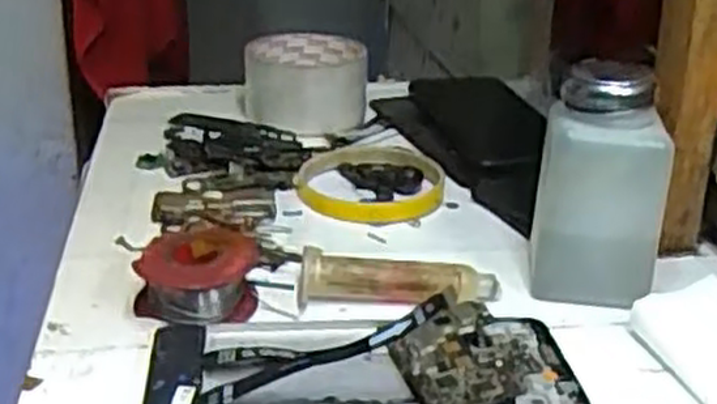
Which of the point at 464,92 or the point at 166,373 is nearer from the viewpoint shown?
the point at 166,373

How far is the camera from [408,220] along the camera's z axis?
0.497 m

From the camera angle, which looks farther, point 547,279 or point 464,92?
point 464,92

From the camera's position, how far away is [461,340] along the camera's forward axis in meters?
0.361

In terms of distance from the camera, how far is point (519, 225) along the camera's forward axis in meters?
0.503

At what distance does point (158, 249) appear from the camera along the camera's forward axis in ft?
1.313

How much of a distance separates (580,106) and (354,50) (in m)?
0.281

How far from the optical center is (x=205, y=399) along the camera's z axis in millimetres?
327

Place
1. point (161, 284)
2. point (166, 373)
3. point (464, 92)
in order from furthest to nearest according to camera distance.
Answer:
1. point (464, 92)
2. point (161, 284)
3. point (166, 373)

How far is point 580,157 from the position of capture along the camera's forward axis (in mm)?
397

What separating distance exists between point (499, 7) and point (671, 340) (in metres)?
0.490

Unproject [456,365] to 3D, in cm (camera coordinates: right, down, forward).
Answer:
(3.7, 6.1, 34.7)

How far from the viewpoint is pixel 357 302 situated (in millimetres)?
415

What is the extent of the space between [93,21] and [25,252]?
0.347 metres

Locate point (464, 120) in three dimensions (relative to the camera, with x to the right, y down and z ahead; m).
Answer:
(0.075, -0.057, 0.655)

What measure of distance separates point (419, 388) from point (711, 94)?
214 mm

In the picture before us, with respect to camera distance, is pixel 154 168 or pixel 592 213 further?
pixel 154 168

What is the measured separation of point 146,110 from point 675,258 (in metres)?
0.376

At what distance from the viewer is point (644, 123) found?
1.284ft

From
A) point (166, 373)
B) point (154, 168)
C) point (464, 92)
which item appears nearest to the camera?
point (166, 373)

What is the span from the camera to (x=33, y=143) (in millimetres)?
1328

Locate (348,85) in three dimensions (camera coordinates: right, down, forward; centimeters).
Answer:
(-0.7, -7.8, 62.5)

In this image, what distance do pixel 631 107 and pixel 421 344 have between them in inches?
5.33
